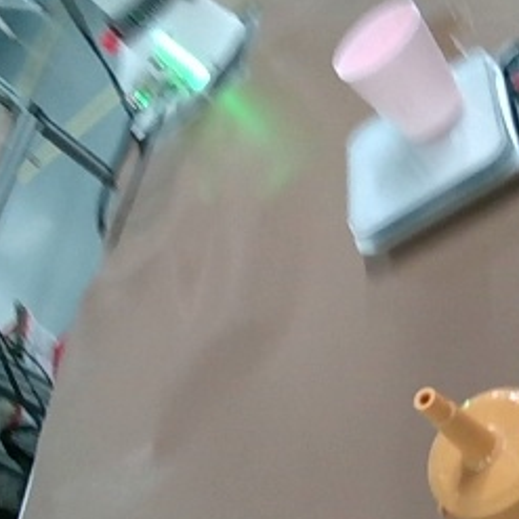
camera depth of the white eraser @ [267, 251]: white eraser not visible
cup (x, y): [402, 66]
